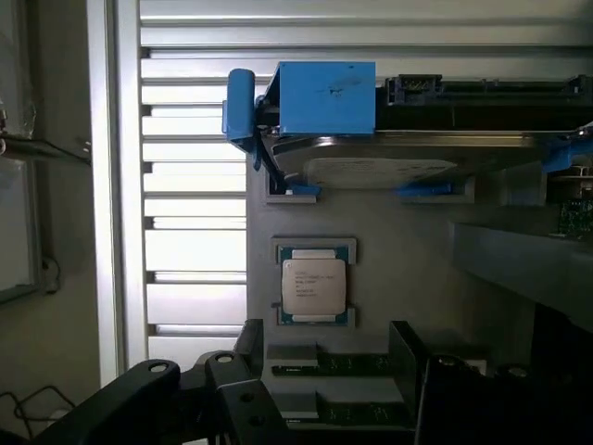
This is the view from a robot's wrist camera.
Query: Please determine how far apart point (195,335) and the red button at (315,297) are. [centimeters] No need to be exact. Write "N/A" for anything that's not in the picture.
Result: N/A
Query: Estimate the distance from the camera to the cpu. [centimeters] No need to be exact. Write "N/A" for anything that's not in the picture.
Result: Roughly 24 cm from the viewpoint.
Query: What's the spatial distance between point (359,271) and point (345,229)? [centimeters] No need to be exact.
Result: About 3 cm.
